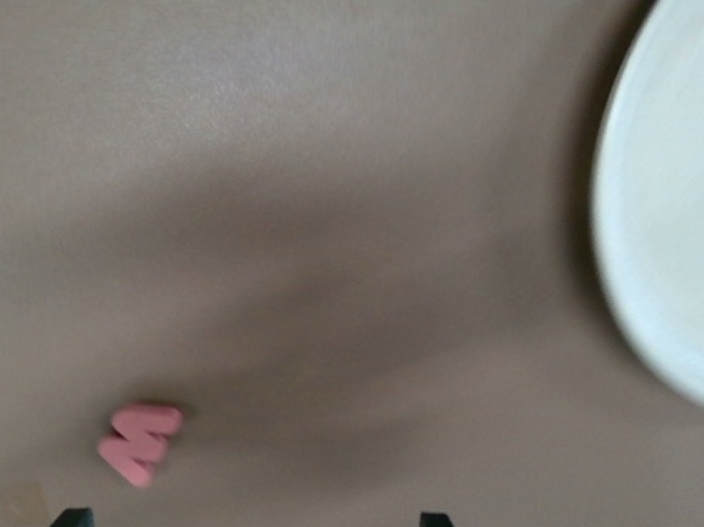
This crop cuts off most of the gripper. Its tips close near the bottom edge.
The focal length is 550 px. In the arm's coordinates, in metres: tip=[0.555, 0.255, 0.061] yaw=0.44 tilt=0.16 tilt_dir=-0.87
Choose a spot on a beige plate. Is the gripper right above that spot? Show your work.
Beige plate: pixel (694, 233)
Going straight down, the gripper lands at: (262, 421)
Offset right in the picture: about 0.168 m
Offset up in the picture: about 0.076 m
Picture right, in the arm's axes = (cos(yaw), sin(yaw)) = (cos(0.44), sin(0.44)) = (0.905, 0.426)
Picture up, in the arm's axes = (-sin(yaw), cos(yaw)) = (-0.426, 0.905)
Move = offset right * picture right + offset up * picture up = 0.168 * (0.905, 0.426) + 0.076 * (-0.426, 0.905) = (0.120, 0.140) m
Target = tip + move = (0.555, 0.255) + (0.120, 0.140) = (0.675, 0.395) m
Distance to move = sqrt(0.120^2 + 0.140^2) = 0.184 m
Lined up (within 0.02 m)? 0.184 >= 0.02, so no
